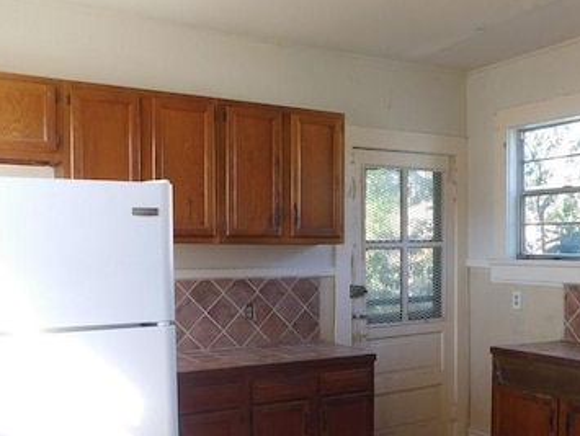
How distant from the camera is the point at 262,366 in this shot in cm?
340

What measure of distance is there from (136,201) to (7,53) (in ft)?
4.85

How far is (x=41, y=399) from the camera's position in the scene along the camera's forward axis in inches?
91.7

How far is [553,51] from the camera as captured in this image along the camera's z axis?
4111 mm

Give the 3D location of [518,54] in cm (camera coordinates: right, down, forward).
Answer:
(143, -102, 430)

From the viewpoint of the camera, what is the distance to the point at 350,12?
3616 mm

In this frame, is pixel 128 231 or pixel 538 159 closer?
pixel 128 231

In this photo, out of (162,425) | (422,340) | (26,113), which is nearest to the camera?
(162,425)

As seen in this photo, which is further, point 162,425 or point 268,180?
point 268,180

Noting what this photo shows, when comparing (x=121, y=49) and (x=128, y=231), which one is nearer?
(x=128, y=231)

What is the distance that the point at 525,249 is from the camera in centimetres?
437

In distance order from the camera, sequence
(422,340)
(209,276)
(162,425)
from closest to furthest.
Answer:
(162,425), (209,276), (422,340)

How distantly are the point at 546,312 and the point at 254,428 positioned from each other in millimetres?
1911

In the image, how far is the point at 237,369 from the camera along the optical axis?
3.34 metres

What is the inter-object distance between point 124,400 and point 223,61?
2.19m

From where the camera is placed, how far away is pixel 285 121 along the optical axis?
3778mm

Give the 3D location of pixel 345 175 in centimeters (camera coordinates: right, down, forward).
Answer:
(35, -26, 431)

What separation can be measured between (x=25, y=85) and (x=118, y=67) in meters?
0.62

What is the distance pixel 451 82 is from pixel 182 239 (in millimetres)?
2300

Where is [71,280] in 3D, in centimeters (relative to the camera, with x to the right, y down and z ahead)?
(-72, 21, 241)

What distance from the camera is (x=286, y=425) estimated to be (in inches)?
136

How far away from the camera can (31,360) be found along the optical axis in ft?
7.64

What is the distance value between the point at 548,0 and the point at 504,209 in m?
1.46
